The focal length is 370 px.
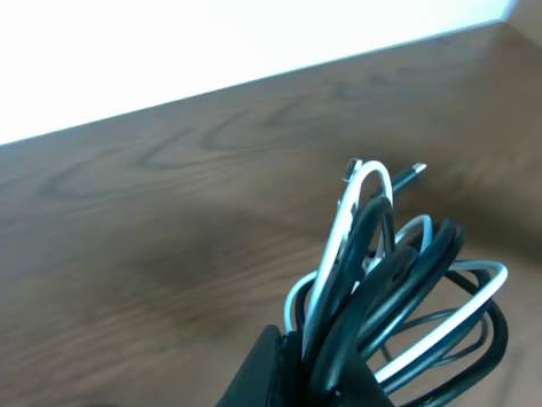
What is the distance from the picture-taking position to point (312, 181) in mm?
510

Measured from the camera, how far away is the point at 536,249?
46.6 cm

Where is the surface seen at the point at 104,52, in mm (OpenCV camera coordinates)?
(-210, -193, 490)

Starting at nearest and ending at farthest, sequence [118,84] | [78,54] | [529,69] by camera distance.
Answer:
[78,54]
[118,84]
[529,69]

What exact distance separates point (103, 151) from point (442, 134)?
0.513 metres

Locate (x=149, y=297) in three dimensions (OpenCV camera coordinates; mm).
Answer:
(-127, 99, 404)

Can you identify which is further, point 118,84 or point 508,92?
point 508,92

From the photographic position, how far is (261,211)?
47.7cm

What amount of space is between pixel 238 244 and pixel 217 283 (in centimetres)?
5.4

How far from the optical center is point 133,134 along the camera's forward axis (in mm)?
542

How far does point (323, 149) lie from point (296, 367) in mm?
492

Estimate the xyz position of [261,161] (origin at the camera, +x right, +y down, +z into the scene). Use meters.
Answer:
(-0.012, -0.060, 0.527)

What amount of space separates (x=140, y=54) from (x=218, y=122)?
135mm

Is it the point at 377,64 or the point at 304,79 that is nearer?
the point at 304,79

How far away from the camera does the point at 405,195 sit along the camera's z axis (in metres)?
0.506

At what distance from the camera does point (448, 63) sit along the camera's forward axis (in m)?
0.716

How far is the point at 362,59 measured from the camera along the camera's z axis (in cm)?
69.9

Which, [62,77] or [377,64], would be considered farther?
[377,64]

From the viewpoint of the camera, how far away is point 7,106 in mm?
485

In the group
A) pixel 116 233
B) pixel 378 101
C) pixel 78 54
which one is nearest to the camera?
pixel 116 233

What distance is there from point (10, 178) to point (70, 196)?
8.1 cm

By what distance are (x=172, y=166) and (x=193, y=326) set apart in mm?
220

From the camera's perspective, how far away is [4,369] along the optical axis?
35.7cm
